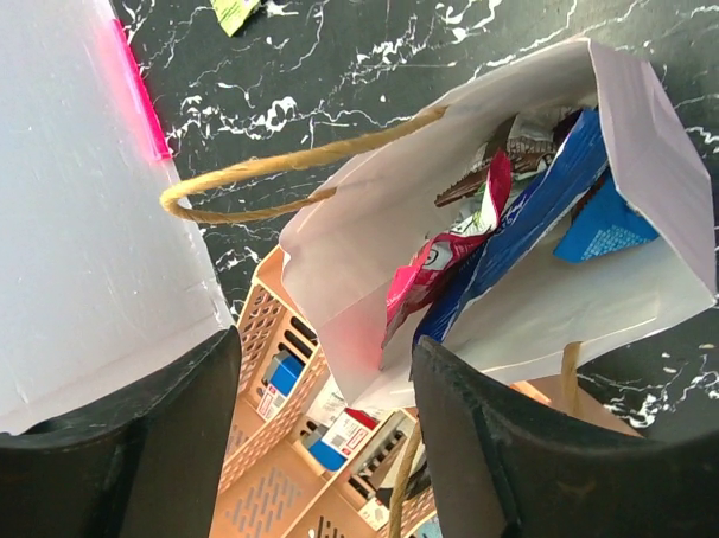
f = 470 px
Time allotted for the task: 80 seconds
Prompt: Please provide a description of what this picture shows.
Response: Two dark gripper fingers are positioned near an open white paper bag holding several colourful packets, with an orange-toned basket of small items beneath it and a black surface with white veining behind.

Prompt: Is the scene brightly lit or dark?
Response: The scene is brightly lit.

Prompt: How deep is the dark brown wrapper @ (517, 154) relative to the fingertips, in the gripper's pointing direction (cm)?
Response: 10.6 centimeters

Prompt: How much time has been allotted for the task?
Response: The time allotted for the task is 80 seconds.

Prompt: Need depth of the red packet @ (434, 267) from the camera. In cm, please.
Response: 18.8 centimeters

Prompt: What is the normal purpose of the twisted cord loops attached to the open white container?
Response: They are handles, normally used for carrying the bag.

